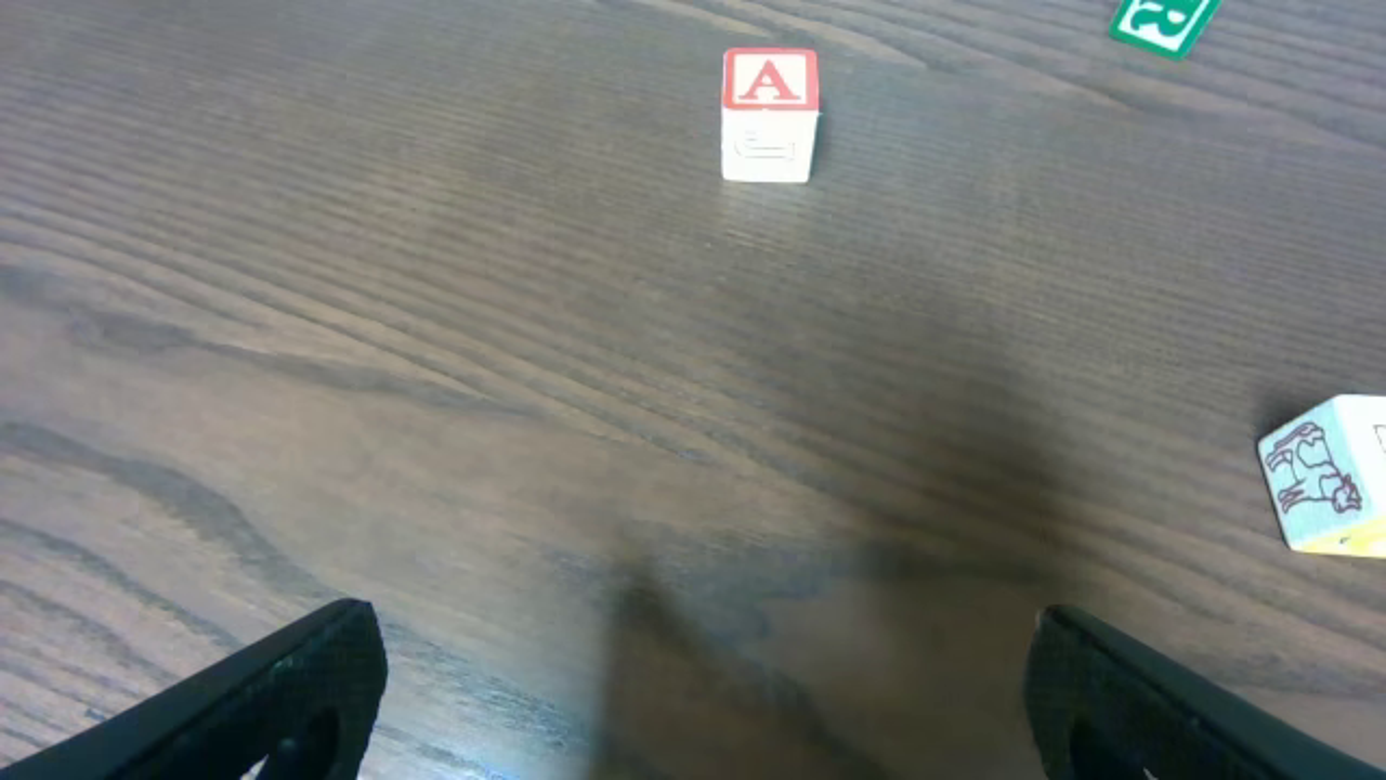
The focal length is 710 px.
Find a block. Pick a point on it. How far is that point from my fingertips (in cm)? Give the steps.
Where the fingertips would meet: at (689, 640), depth: about 9.5 cm
Block: at (767, 74), depth: about 22.2 cm
Ahead = object depth - fingertip depth = 22.2 - 9.5 = 12.7 cm
Right of the fingertips: about 2.3 cm
Down from the fingertips: about -13.4 cm
Distance = sqrt(ahead^2 + right^2 + down^2) = sqrt(12.7^2 + 2.3^2 + (-13.4)^2) = 18.6 cm
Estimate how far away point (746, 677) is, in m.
0.169
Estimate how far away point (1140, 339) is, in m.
0.210
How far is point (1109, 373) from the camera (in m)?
0.205
